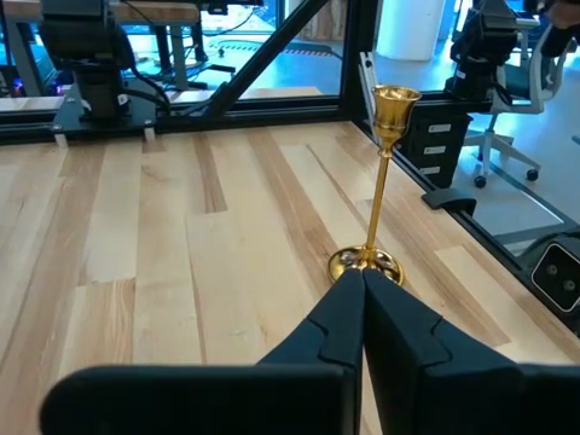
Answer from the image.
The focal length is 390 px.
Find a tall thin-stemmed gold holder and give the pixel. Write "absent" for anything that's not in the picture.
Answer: (381, 181)
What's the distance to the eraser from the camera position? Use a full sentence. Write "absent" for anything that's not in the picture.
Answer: absent
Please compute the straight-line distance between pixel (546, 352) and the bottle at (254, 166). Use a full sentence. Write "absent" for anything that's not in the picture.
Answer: absent
